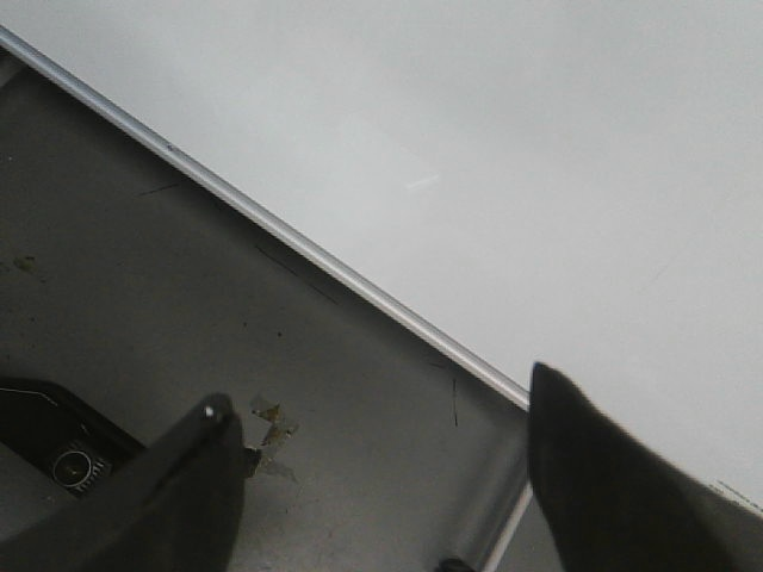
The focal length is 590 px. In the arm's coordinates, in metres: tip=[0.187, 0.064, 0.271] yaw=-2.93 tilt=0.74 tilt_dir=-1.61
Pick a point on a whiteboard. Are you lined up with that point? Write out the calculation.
Whiteboard: pixel (528, 175)
Spot straight below the gripper: (268, 485)
Error right in the image ≈ 0.136 m
Error up in the image ≈ 0.176 m
Image right, in the arm's axes = (cos(yaw), sin(yaw)) = (cos(-2.93), sin(-2.93)) = (-0.978, -0.210)
Image up, in the arm's axes = (-sin(yaw), cos(yaw)) = (0.210, -0.978)
Move = error right × image right + error up × image up = 0.136 × (-0.978, -0.210) + 0.176 × (0.210, -0.978) = (-0.096, -0.201) m
Goal = tip + move = (0.187, 0.064) + (-0.096, -0.201) = (0.091, -0.137) m
Distance to move = √((-0.096)² + (-0.201)²) = 0.223 m
Lined up (within 0.02 m)? 0.223 ≥ 0.02, so no
